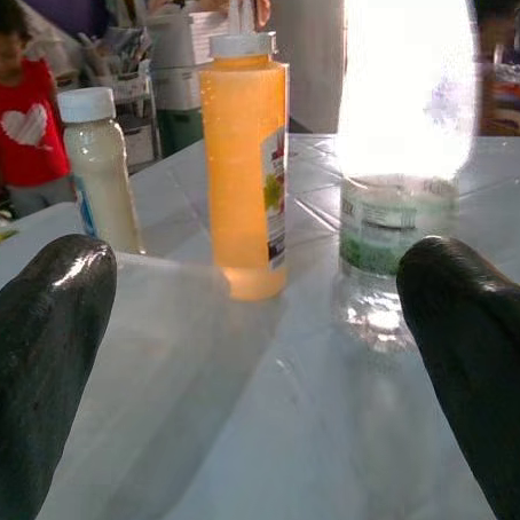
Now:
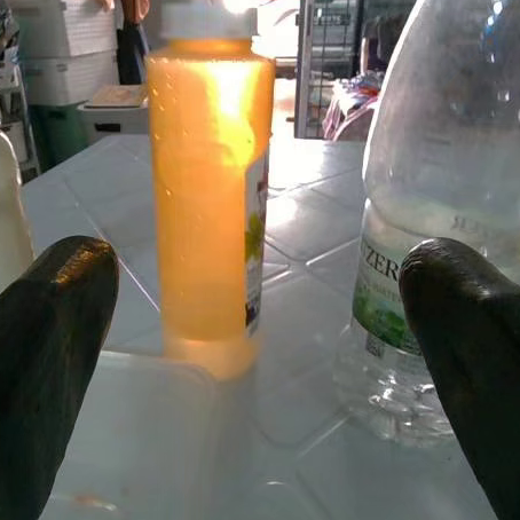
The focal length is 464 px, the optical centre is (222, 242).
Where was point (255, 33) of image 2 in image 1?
[269, 51]
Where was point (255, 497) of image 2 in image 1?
[253, 361]
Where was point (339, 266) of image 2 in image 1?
hidden
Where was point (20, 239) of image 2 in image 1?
[123, 195]
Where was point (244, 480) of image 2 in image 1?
[249, 353]
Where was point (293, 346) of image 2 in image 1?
[314, 284]
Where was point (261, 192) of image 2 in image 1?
[276, 160]
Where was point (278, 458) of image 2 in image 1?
[277, 345]
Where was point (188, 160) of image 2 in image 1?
[224, 138]
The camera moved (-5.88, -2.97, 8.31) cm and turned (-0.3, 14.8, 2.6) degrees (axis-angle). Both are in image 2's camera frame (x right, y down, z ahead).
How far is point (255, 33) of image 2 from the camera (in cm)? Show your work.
In image 1: (269, 51)
Lens distortion: small
With the camera's turn undone = (269, 51) rotated by (0.3, -14.8, -2.6) degrees = (139, 47)
Disparity in x = 139 − 255 = -116 px
Pixels from centre = 139 − 222 = -83 px
Depth = (focal length × move right − pixels from centre × move ahead) ÷ disparity = (464 × (-5.88) − (-83) × 8.31) ÷ (-116) = (-2728.32 − (-689.73)) ÷ (-116) = -2038.59 ÷ (-116) = 17.6 cm
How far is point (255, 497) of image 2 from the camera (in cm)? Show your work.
In image 1: (253, 361)
Lens distortion: small
With the camera's turn undone = (253, 361) rotated by (0.3, -14.8, -2.6) degrees = (138, 361)
Disparity in y = 361 − 497 = -136 px
Pixels from centre = 361 − 242 = 119 px
Depth = (focal length × move down − pixels from centre × move ahead) ÷ disparity = (464 × (-2.97) − 119 × 8.31) ÷ (-136) = (-1378.08 − 988.89) ÷ (-136) = -2366.97 ÷ (-136) = 17.4 cm
